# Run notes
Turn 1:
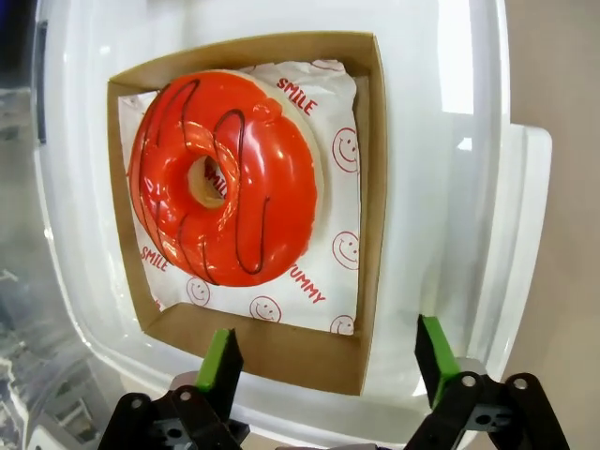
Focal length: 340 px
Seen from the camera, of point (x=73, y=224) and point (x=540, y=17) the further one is point (x=73, y=224).
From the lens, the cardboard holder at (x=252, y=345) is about 0.167 m away.
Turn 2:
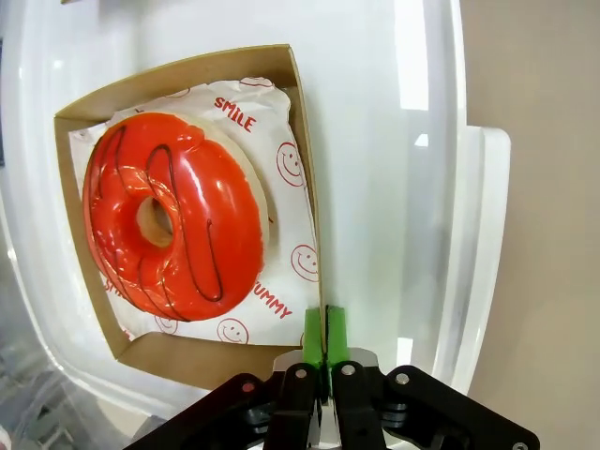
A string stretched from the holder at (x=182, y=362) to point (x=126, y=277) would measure 0.059 m.
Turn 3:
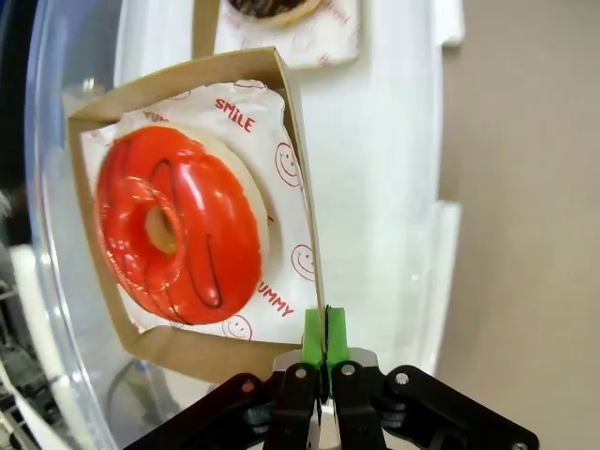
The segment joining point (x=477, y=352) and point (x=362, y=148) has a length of 0.179 m.
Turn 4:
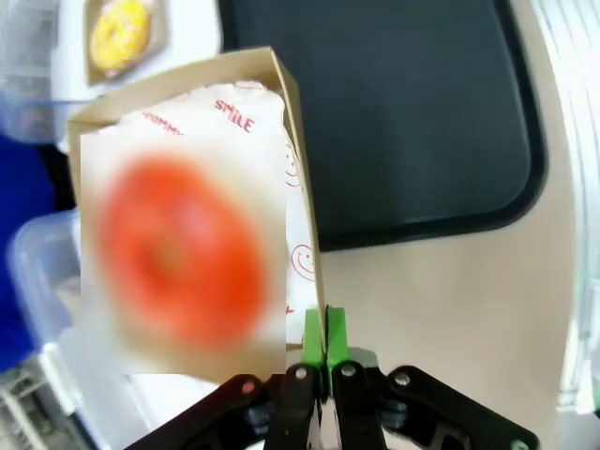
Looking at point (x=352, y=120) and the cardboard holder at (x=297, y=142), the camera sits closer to the cardboard holder at (x=297, y=142).
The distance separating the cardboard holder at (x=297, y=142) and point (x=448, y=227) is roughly 0.200 m.
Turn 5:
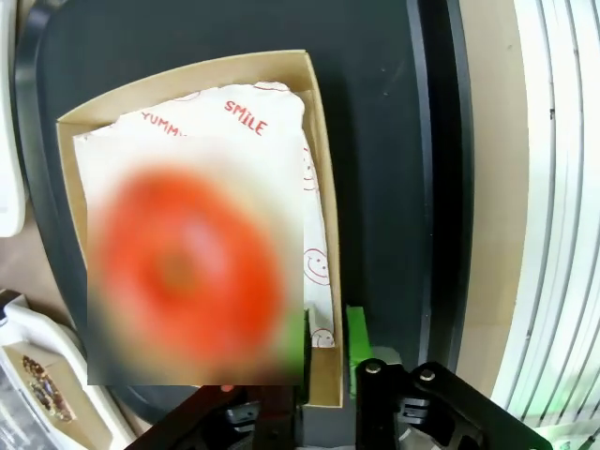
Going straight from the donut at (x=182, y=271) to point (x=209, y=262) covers 0.014 m.
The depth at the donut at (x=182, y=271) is 0.135 m.
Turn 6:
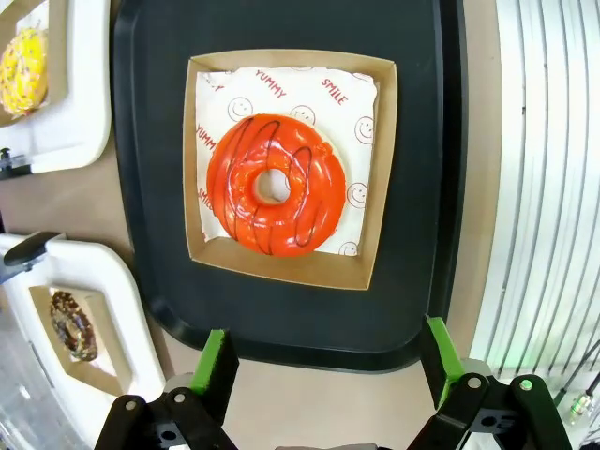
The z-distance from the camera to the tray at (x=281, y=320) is 0.283 m.
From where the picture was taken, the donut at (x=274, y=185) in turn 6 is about 0.225 m away.
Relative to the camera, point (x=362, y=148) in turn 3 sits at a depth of 0.228 m.
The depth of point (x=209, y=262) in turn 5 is 0.132 m.
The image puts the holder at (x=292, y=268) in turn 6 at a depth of 0.238 m.
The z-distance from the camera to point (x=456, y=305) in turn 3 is 0.227 m.
